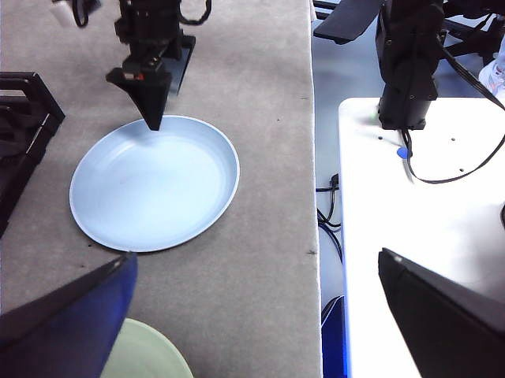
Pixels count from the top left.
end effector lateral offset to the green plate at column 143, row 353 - 0.11 meters to the left
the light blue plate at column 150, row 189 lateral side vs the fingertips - left
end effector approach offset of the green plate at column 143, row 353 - 0.14 meters
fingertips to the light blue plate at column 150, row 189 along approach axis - 0.31 meters
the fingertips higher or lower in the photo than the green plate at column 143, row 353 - higher
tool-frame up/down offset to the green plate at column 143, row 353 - 0.19 meters down
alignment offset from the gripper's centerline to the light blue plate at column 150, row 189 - 0.14 meters to the left, 0.09 meters down
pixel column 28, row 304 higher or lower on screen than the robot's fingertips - lower
